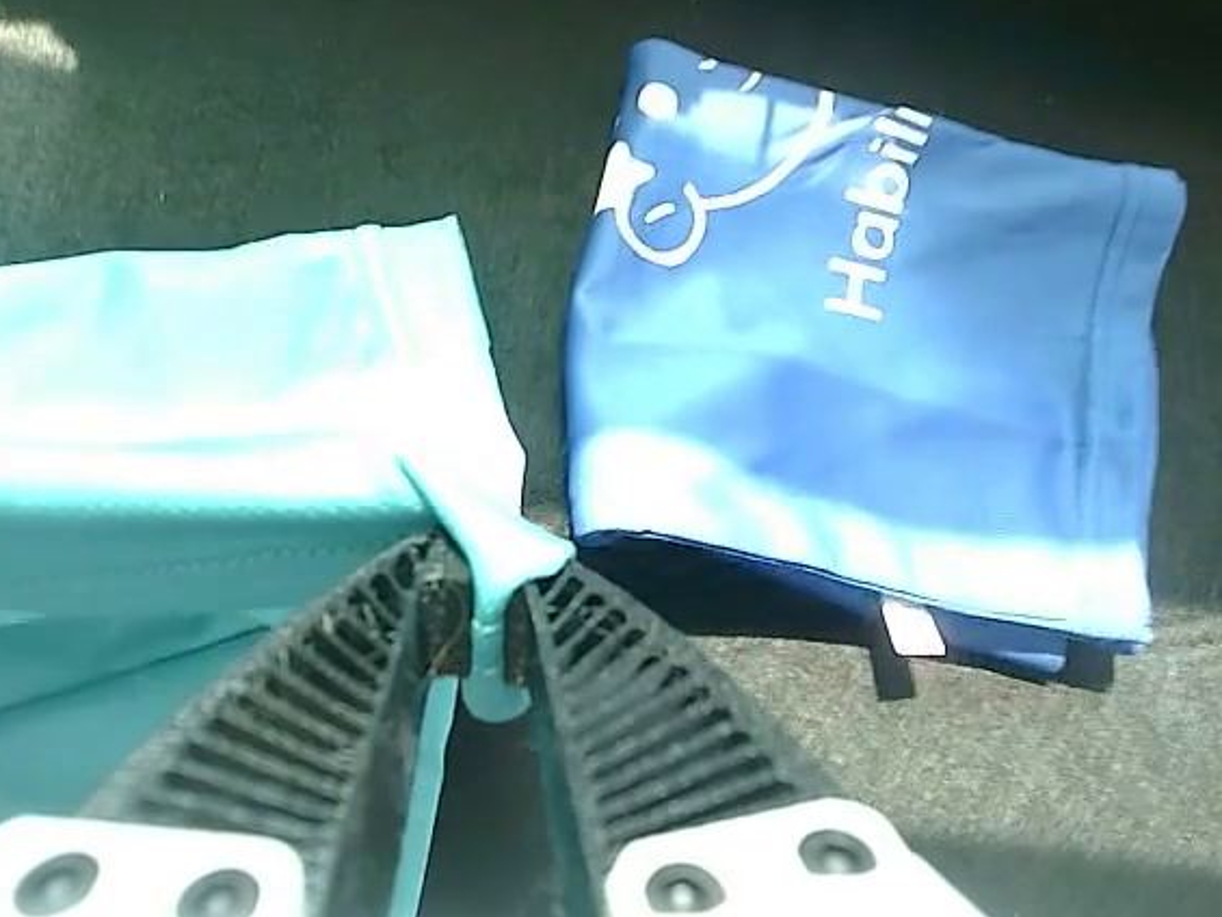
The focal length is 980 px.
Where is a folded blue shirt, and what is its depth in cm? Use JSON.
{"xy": [877, 403], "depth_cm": 27.9}
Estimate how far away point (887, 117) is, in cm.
30.9
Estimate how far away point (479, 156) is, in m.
0.30
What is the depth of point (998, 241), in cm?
30.9
